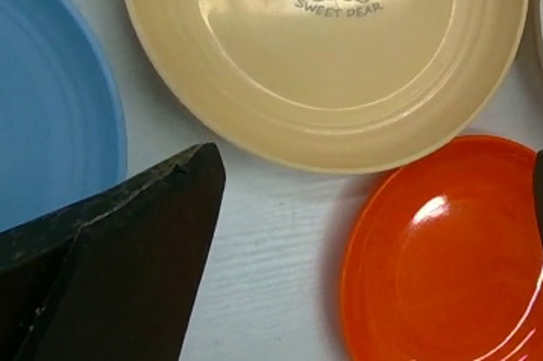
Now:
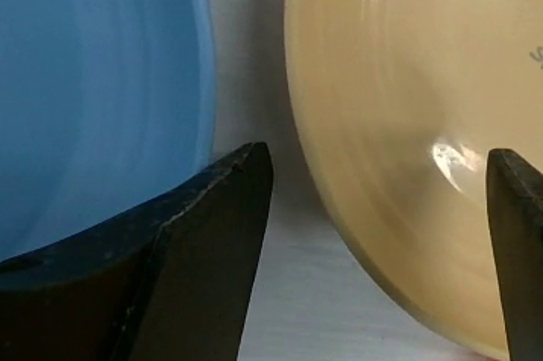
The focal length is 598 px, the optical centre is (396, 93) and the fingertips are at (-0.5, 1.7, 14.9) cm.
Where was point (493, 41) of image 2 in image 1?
[268, 5]
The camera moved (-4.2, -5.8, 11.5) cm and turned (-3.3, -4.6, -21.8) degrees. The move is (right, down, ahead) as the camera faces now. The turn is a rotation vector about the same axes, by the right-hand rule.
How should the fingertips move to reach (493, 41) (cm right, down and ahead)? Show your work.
In image 1: (268, 5)
Lens distortion: small
With the camera's turn undone = (268, 5) rotated by (3.3, 4.6, 21.8) degrees = (363, -61)
Disparity in x = 363 − 493 = -130 px
Pixels from centre = 363 − 396 = -33 px
Depth = (focal length × move right − pixels from centre × move ahead) / disparity = (598 × (-4.2) − (-33) × 11.5) / (-130) = (-2511.6 − (-379.5)) / (-130) = -2132.1 / (-130) = 16.4 cm
Right of the camera = (x − centre x) × depth / focal length = (493 − 396) × 16.4 / 598 = 2.7 cm
Down from the camera = (y − centre y) × depth / focal length = (41 − 93) × 16.4 / 598 = -1.4 cm
Offset = (right, down, depth) − fingertips = (2.7, -1.4, 16.4) − (-0.5, 1.7, 14.9) = (3.2, -3.1, 1.5) cm
Would closing now pinch that exact spot? no
